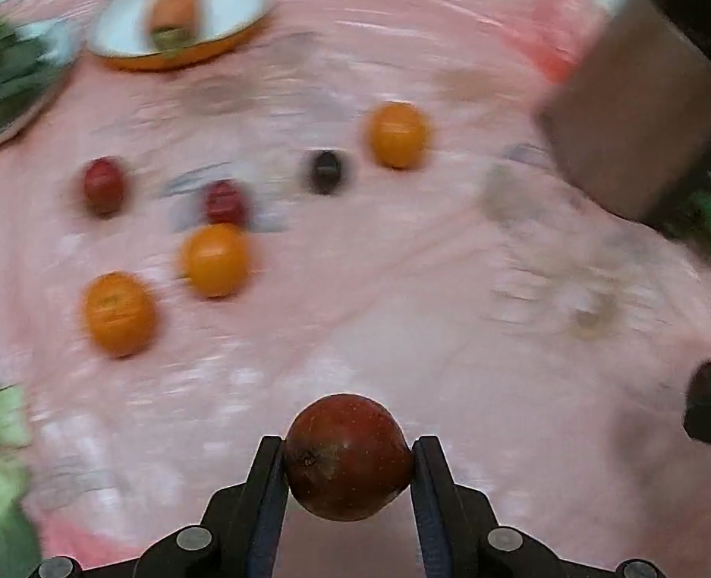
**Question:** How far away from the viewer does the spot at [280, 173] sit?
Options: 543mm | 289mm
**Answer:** 289mm

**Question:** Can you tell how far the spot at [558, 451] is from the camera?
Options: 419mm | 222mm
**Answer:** 222mm

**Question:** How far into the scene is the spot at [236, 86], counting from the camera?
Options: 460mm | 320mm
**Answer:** 320mm

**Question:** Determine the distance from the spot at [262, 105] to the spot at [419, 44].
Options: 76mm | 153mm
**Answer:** 153mm

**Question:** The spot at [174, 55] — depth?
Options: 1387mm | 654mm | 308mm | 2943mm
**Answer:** 308mm

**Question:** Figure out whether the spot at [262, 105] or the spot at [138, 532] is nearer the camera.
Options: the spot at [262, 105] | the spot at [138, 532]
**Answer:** the spot at [138, 532]

